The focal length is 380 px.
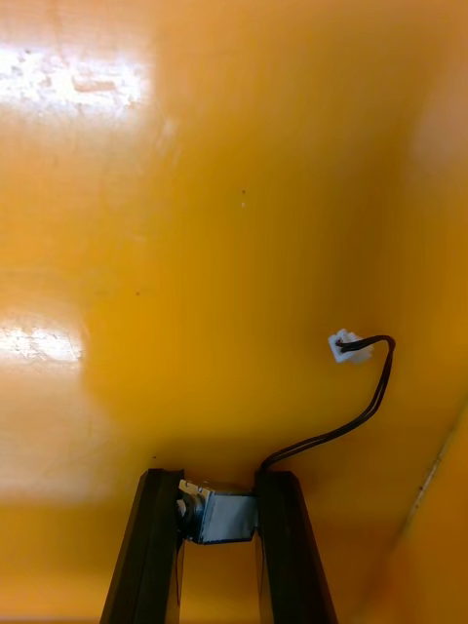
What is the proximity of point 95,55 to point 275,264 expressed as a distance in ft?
0.155

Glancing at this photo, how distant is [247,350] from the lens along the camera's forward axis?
0.085 m

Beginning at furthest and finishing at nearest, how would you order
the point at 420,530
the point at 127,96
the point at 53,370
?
the point at 420,530, the point at 53,370, the point at 127,96

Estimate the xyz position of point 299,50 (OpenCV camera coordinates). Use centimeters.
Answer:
(1.2, -4.1, 6.2)

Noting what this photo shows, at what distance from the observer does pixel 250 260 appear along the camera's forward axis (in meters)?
0.076

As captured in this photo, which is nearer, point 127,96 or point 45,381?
point 127,96

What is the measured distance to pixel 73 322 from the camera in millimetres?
79

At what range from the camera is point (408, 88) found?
65mm

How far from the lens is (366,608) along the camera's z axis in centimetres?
12.6

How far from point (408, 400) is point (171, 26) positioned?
9.2cm

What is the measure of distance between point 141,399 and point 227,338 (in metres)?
0.025

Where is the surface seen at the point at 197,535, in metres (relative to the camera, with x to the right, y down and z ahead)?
(-0.006, 0.055, 0.090)

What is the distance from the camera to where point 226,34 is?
60 millimetres

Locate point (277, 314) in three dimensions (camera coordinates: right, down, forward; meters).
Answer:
(0.011, 0.003, 0.081)

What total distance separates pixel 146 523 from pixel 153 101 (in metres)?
0.083

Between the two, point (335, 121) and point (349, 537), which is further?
point (349, 537)

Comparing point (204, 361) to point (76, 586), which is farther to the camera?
point (76, 586)

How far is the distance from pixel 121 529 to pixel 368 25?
0.128m

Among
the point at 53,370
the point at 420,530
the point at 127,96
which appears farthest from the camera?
the point at 420,530

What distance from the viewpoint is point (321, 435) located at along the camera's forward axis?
3.78 inches

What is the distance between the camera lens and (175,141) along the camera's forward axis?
6.6 centimetres

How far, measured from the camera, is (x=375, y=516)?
0.110 metres

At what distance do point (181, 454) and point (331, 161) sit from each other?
0.075 m
